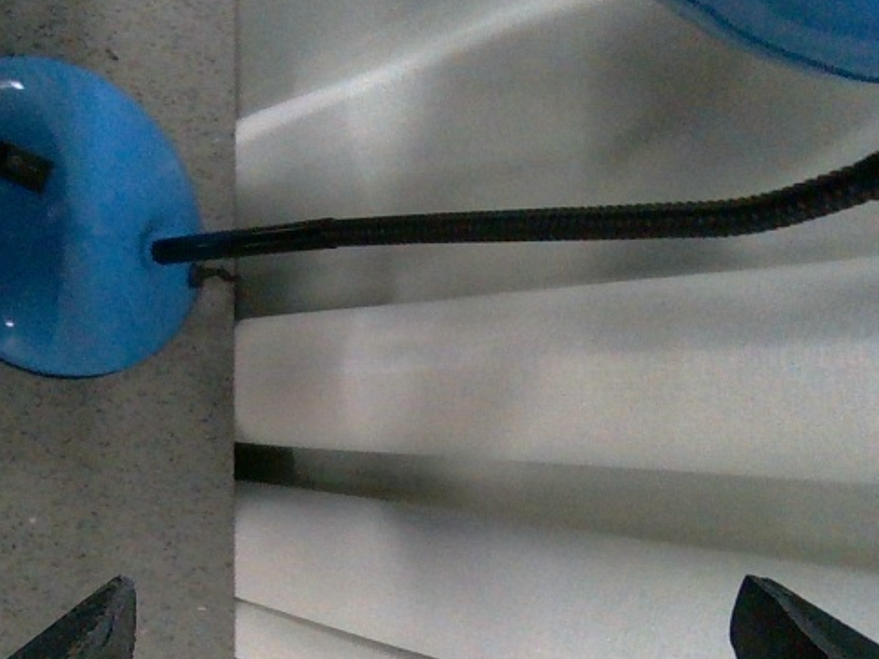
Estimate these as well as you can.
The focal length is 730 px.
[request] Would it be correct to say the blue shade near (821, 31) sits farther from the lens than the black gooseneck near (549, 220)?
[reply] no
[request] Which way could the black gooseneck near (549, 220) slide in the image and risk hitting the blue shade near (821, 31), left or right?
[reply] right
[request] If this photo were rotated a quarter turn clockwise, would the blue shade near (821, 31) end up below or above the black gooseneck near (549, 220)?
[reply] below
